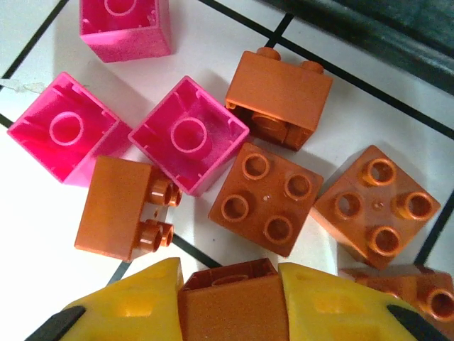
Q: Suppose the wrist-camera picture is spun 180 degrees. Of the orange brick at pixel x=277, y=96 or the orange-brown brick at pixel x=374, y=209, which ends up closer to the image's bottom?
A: the orange brick
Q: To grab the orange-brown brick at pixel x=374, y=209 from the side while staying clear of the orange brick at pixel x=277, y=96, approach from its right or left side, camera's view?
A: right
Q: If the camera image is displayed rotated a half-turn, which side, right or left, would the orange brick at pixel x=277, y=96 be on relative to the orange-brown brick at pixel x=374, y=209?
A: right
